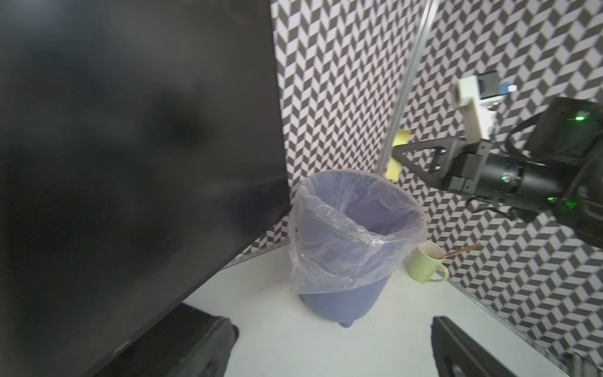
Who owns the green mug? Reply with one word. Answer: Unknown
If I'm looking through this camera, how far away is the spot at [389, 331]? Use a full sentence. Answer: In camera coordinates, the spot at [389, 331] has a depth of 490mm.
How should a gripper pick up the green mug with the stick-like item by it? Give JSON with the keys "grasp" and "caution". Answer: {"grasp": "hold the handle or the rim", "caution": "keep it upright and avoid knocking the stick-like item"}
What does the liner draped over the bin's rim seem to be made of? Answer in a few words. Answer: Thin, see-through plastic
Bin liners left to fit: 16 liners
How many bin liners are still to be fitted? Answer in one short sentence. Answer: There are 16 liners left to fit.
